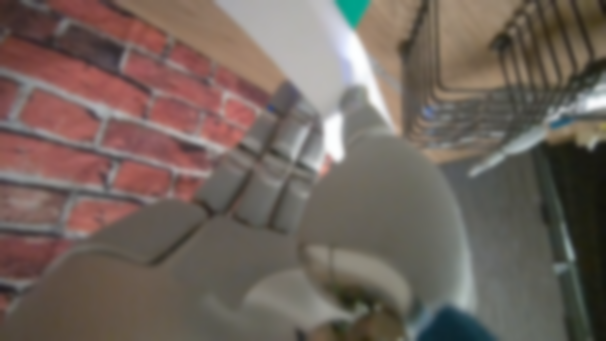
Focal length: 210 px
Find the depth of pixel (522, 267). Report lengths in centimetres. Close to 139.0 cm.
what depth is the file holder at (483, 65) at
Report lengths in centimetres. About 45.4 cm from the camera.
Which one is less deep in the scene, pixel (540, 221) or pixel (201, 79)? Pixel (201, 79), it seems.
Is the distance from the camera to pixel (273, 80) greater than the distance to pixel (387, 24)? yep
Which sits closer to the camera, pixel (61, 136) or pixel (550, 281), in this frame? Pixel (61, 136) is nearer.
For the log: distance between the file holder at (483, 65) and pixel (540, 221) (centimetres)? They're about 154.2 cm apart.
